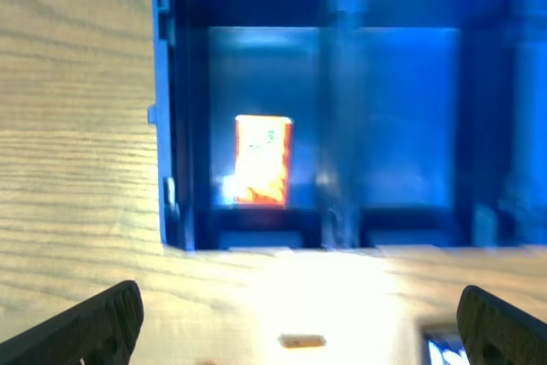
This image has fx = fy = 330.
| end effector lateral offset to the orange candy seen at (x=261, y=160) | left: 2.7 cm |
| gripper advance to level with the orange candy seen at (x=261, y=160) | 11.8 cm |
